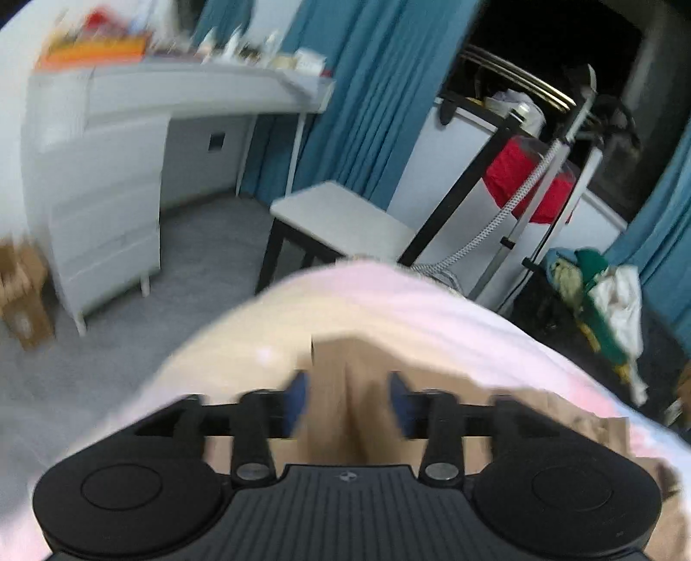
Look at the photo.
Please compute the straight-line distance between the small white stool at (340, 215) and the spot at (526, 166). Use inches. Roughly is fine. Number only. 28
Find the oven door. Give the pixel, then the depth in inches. no oven door in this image
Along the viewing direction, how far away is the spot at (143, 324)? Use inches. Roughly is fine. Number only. 39
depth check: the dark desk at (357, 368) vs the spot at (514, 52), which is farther dark desk not visible
